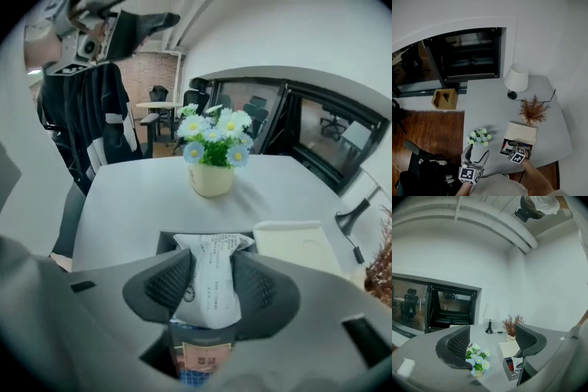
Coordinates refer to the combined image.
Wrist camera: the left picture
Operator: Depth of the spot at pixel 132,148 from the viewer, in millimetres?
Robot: I'd say 457 mm.
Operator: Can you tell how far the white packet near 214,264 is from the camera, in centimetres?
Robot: The depth is 10.3 cm.
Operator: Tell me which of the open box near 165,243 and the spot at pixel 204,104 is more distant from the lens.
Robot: That would be the spot at pixel 204,104.
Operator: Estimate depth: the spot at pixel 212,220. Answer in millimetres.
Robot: Estimated at 226 mm.
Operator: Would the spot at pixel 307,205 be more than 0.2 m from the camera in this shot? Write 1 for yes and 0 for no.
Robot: 1
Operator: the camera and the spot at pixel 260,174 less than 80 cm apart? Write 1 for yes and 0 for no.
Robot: 1
